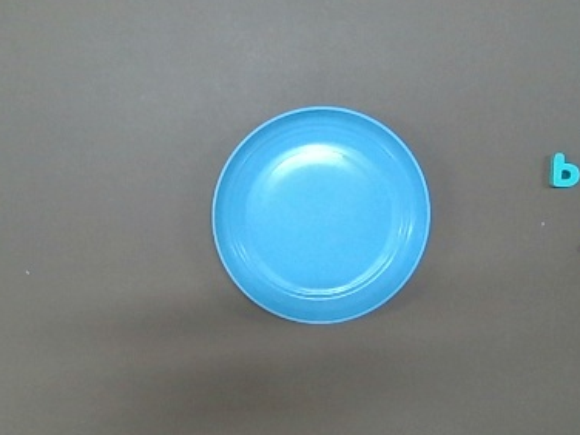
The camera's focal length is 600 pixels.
How far does the blue plate lie from the point of view of this shot? Answer: ~557 millimetres
What's the actual width across the blue plate? Answer: ~198 millimetres
